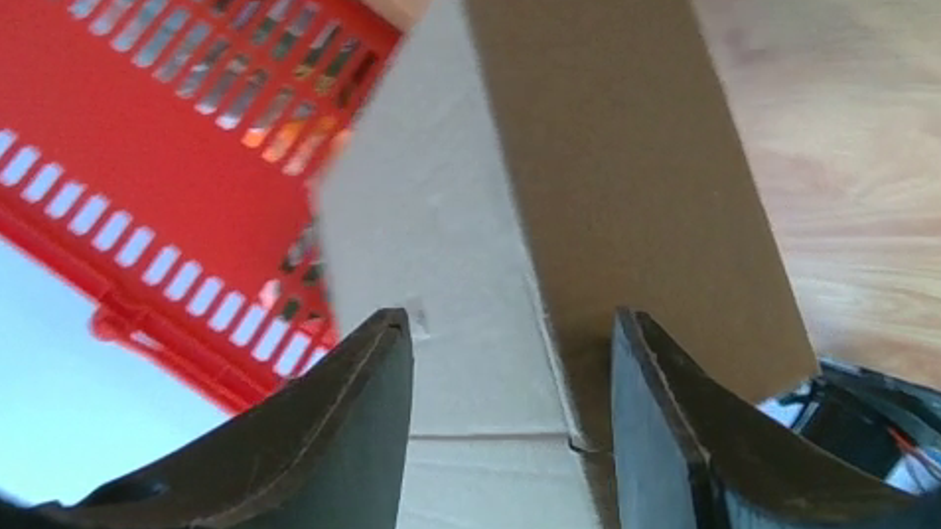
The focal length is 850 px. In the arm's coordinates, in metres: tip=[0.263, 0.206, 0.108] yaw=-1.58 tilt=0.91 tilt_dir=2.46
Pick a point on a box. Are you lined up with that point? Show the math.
Box: at (537, 188)
Spot straight below the gripper: (532, 248)
Error right in the picture ~ -0.006 m
Error up in the picture ~ 0.001 m
Picture right, in the arm's axes = (cos(yaw), sin(yaw)) = (cos(-1.58), sin(-1.58)) = (-0.009, -1.000)
Picture up, in the arm's axes = (-sin(yaw), cos(yaw)) = (1.000, -0.009)
Move = error right * picture right + error up * picture up = -0.006 * (-0.009, -1.000) + 0.001 * (1.000, -0.009) = (0.001, 0.006) m
New position = tip + move = (0.263, 0.206) + (0.001, 0.006) = (0.264, 0.212) m
Length of the move = sqrt(0.001**2 + 0.006**2) = 0.006 m
Lined up (within 0.02 m)? 0.006 < 0.02, so yes
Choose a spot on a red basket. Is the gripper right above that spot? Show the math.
Red basket: at (60, 46)
Spot straight below the gripper: (532, 248)
Error right in the picture ~ -0.277 m
Error up in the picture ~ -0.326 m (as if seen from straight overhead; perspective puts the point's pixel above the landing spot)
Picture right, in the arm's axes = (cos(yaw), sin(yaw)) = (cos(-1.58), sin(-1.58)) = (-0.009, -1.000)
Picture up, in the arm's axes = (-sin(yaw), cos(yaw)) = (1.000, -0.009)
Move = error right * picture right + error up * picture up = -0.277 * (-0.009, -1.000) + (-0.326) * (1.000, -0.009) = (-0.324, 0.280) m
New position = tip + move = (0.263, 0.206) + (-0.324, 0.280) = (-0.061, 0.486) m
Length of the move = sqrt((-0.324)**2 + 0.280**2) = 0.428 m
Lined up (within 0.02 m)? 0.428 >= 0.02, so no
